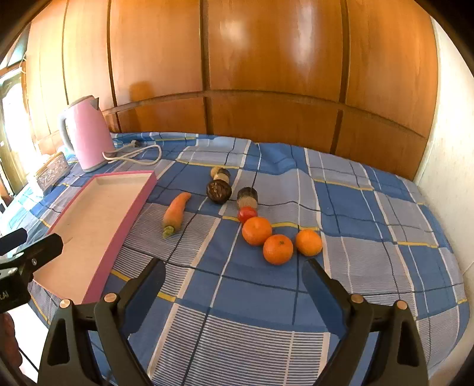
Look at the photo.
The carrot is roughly 3.0 centimetres across.
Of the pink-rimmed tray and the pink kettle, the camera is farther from the pink kettle.
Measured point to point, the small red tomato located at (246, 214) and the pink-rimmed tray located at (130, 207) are 19.1 centimetres apart.
